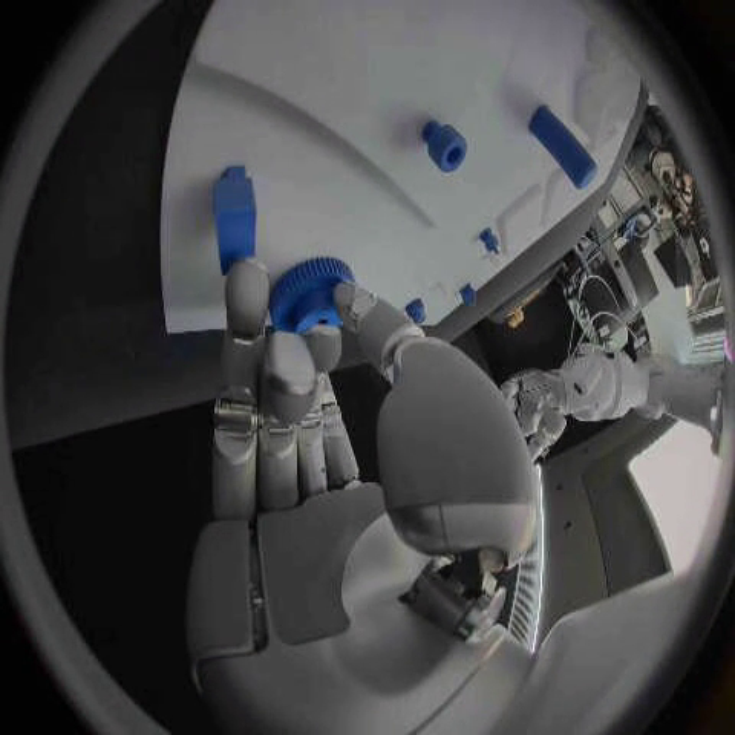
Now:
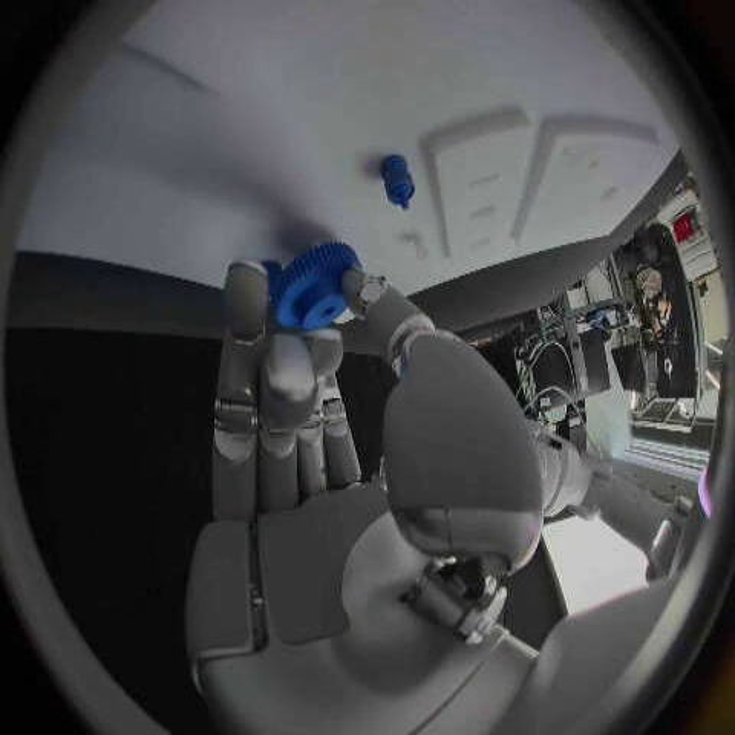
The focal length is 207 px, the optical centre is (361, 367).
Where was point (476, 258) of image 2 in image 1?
[522, 246]
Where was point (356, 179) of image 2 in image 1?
[469, 243]
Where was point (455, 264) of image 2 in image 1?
[509, 255]
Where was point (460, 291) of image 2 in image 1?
[512, 268]
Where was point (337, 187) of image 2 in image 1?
[460, 249]
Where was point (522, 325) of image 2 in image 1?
[565, 264]
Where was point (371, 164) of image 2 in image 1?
[476, 234]
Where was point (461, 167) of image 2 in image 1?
[514, 219]
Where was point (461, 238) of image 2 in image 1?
[513, 243]
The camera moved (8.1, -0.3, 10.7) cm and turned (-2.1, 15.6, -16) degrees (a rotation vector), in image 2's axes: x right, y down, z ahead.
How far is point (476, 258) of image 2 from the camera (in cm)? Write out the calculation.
Same point in image 1: (522, 246)
Lens distortion: too large to triangulate
Depth by eye ≈ 17.5 cm
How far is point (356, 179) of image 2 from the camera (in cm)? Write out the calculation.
Same point in image 1: (469, 243)
Lens distortion: too large to triangulate
Depth by eye ≈ 8.6 cm
